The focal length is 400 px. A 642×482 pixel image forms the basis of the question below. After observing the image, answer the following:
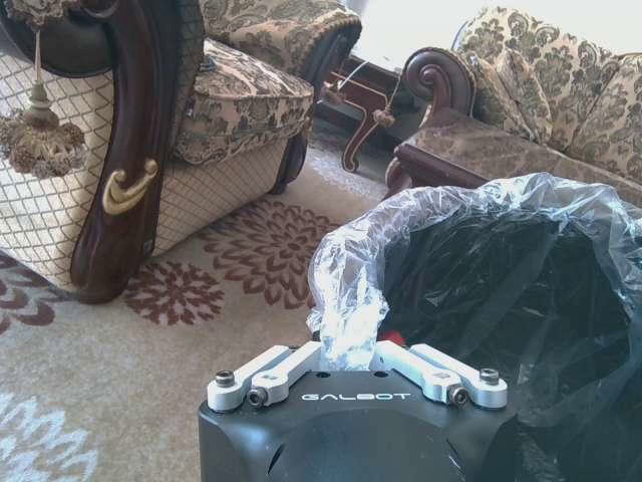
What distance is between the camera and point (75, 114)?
58.0 cm

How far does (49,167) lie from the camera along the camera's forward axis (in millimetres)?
469

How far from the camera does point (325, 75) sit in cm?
127.5

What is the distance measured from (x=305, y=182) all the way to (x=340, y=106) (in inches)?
43.32

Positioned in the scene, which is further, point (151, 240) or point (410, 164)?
point (151, 240)

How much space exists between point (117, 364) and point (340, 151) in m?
1.738

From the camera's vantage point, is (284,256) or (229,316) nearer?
(229,316)

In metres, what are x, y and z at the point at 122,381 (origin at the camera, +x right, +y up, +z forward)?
(-0.345, -0.230, 0.676)

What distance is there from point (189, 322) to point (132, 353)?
0.435 ft

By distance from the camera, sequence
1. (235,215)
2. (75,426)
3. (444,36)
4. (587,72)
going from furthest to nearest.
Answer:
(444,36) > (587,72) > (235,215) > (75,426)

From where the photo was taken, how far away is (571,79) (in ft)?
6.270

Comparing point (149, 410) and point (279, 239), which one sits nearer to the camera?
point (149, 410)

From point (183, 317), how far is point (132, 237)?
0.200 meters

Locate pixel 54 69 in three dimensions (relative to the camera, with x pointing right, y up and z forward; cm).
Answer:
(-32.2, 21.3, 46.8)

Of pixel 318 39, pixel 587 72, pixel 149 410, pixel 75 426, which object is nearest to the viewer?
pixel 75 426

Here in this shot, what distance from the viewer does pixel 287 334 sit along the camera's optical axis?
0.902 meters

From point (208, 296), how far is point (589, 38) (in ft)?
7.765

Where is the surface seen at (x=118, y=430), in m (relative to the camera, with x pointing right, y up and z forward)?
(-0.317, -0.283, 0.607)

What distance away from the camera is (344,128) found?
2.624 metres

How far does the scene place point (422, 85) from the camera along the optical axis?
63.69 inches

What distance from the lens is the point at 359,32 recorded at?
1.255m

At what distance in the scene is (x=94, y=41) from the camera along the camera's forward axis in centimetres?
50.3

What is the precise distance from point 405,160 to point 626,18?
2234 mm
